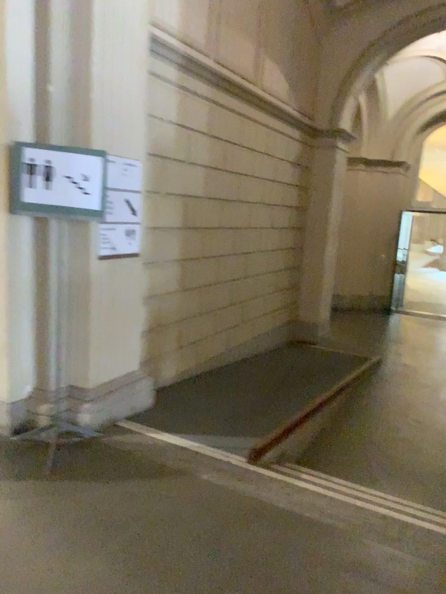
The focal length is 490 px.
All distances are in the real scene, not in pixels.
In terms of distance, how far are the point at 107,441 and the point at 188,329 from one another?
1682 millimetres

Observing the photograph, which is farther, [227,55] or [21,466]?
[227,55]

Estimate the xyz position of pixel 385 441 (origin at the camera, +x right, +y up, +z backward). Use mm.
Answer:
(1422, -1282, -4332)

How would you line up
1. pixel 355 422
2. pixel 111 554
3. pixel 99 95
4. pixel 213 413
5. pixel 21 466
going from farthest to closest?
pixel 355 422 → pixel 213 413 → pixel 99 95 → pixel 21 466 → pixel 111 554

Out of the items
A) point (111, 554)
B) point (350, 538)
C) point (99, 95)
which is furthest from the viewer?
point (99, 95)

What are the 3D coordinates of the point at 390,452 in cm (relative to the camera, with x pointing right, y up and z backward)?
(139, -132, -412)

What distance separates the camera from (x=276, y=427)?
369 cm

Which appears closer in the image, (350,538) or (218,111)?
(350,538)

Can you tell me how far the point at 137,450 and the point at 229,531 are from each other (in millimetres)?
928

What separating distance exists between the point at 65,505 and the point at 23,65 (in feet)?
8.09

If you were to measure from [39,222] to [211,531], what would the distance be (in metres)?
2.04

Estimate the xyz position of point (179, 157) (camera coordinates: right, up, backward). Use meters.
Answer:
(-0.38, 1.17, -4.20)

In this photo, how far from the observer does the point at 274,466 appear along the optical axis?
3055 mm

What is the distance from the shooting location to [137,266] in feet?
12.0

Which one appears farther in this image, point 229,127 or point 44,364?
point 229,127

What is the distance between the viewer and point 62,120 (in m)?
2.98

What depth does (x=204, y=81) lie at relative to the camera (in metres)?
4.41

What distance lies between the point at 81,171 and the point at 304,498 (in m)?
2.19

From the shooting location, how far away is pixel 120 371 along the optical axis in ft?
11.9

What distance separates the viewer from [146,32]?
3.46 meters

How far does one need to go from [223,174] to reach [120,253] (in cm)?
184

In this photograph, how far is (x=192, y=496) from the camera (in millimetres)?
2621

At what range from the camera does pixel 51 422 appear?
316 cm
